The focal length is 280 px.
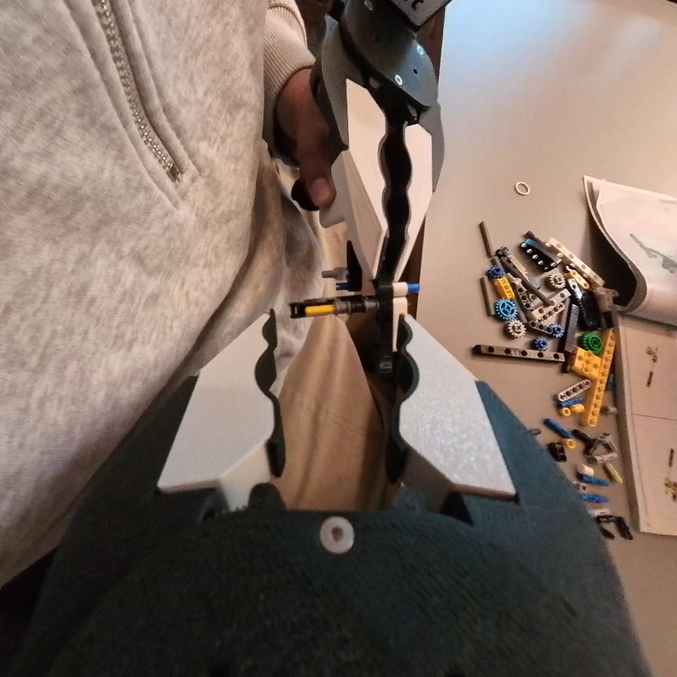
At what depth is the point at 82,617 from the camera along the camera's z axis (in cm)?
4.4

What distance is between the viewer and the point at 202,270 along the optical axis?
0.450 ft

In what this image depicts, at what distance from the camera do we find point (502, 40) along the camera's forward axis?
0.375m

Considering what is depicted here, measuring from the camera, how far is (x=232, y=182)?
0.481ft

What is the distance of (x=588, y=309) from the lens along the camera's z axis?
0.911 feet

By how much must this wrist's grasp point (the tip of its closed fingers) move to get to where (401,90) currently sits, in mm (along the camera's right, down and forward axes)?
(36, -127, 9)

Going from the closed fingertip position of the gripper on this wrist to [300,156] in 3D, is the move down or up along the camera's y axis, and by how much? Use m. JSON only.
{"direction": "up", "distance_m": 0.108}

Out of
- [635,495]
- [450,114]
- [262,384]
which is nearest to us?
[262,384]

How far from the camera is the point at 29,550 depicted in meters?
0.091

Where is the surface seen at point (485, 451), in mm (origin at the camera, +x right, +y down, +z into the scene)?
(35, 27, 68)

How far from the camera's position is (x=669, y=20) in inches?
17.57

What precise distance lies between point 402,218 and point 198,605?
0.548ft

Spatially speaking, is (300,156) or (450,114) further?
(450,114)

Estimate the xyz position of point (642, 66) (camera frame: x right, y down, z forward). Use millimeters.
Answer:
(435, -389, 406)

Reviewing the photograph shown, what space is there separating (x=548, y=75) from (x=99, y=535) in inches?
23.15

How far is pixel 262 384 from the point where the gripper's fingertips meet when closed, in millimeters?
70

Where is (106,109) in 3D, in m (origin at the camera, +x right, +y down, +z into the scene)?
(-0.067, -0.066, 0.081)

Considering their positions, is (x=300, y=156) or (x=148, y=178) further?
(x=300, y=156)

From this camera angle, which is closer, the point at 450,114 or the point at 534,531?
the point at 534,531

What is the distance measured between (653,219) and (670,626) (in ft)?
1.277

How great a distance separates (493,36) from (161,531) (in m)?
0.590

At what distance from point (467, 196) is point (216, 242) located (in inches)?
10.74

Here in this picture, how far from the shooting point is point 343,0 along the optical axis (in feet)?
0.496

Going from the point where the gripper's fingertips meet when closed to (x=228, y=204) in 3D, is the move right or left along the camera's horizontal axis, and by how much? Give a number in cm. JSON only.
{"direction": "left", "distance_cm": 5.7}

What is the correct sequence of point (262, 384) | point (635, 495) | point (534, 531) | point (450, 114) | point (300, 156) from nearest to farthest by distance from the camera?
point (534, 531)
point (262, 384)
point (300, 156)
point (635, 495)
point (450, 114)

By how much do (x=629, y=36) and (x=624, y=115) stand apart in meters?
0.169

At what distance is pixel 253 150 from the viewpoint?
0.158 m
